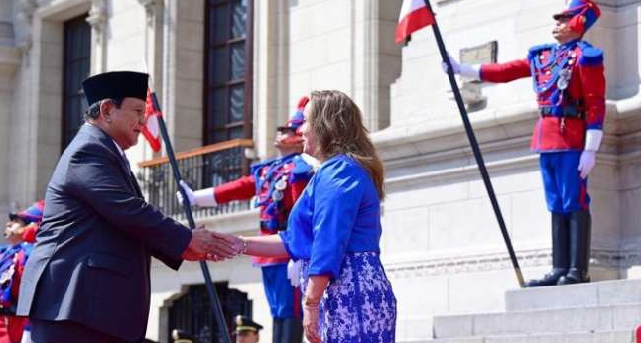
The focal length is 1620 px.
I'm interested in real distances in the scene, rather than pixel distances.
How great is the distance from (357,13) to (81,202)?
9392 millimetres

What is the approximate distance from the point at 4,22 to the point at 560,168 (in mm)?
13345

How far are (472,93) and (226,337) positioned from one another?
3.50 meters

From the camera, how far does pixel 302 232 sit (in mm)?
7269

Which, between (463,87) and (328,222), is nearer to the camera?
(328,222)

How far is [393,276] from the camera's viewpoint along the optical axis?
1345 centimetres

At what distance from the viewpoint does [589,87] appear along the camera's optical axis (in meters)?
10.8

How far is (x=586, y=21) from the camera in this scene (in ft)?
36.2

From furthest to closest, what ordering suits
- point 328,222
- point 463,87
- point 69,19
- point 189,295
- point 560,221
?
point 69,19 → point 189,295 → point 463,87 → point 560,221 → point 328,222

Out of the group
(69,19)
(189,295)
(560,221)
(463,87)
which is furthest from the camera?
(69,19)

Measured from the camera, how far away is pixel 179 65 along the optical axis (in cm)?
1906

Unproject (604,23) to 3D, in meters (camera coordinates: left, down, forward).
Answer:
(-2.19, -1.15, 12.54)

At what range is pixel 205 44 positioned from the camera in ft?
63.4

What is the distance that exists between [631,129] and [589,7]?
137 centimetres

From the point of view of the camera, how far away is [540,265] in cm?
1197

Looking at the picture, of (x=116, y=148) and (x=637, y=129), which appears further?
(x=637, y=129)

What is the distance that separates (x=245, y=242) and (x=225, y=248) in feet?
0.78

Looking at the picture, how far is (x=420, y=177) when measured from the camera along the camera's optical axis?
1346 centimetres

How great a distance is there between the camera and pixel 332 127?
7.15 m

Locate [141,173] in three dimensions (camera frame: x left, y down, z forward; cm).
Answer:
(212, 3, 1918)

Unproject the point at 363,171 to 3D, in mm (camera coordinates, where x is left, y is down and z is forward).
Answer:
(-189, -2, 7106)

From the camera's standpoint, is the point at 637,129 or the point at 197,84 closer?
the point at 637,129

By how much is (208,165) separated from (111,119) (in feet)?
35.8
